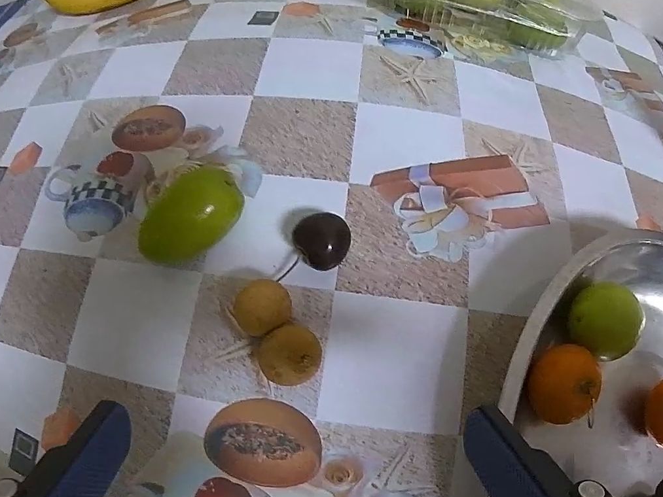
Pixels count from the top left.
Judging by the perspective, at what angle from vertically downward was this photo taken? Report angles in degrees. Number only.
24
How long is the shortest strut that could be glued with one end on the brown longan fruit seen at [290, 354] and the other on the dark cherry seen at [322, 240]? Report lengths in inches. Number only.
1.2
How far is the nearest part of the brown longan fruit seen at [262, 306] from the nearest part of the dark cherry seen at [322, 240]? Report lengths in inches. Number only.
0.7
